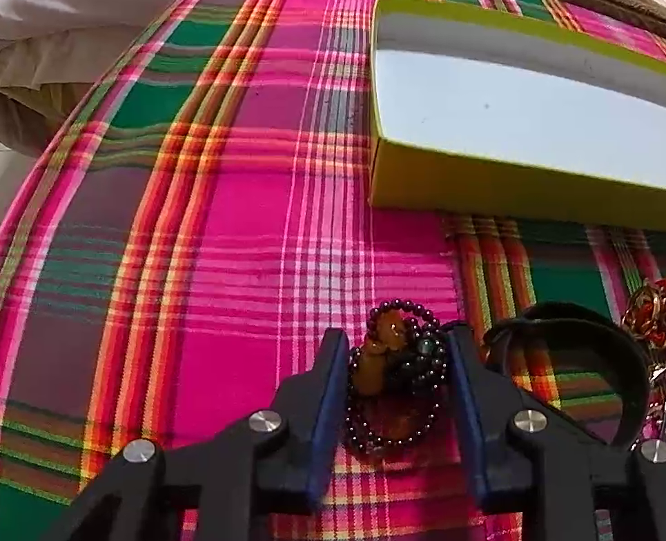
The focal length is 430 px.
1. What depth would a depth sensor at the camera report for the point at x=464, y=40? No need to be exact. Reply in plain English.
The depth is 23 centimeters.
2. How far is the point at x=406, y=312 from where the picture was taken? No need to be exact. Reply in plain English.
Maybe 13 centimeters.
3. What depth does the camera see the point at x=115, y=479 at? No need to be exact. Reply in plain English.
About 6 centimeters from the camera.
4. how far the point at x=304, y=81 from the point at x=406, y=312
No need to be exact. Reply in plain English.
15 centimeters
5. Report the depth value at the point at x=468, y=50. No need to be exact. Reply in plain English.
Looks like 24 centimeters.
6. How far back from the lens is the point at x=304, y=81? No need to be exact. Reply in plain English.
It's roughly 21 centimeters from the lens.
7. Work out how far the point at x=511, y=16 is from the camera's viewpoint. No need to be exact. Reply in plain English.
I'd estimate 22 centimeters.
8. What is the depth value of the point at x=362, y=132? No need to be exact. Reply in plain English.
Around 19 centimeters.
